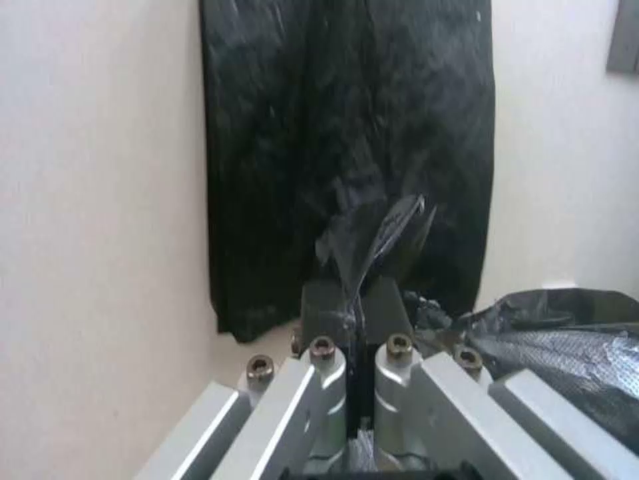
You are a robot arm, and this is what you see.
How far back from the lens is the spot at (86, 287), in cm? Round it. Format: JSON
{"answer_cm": 33}
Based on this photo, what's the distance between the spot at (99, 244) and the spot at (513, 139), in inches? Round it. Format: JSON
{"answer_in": 21}
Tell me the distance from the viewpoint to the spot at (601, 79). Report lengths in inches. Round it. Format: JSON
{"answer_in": 19}
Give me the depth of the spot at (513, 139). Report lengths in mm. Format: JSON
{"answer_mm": 473}
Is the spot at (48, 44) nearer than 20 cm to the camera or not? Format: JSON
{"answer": false}
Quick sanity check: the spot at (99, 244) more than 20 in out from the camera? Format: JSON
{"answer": false}
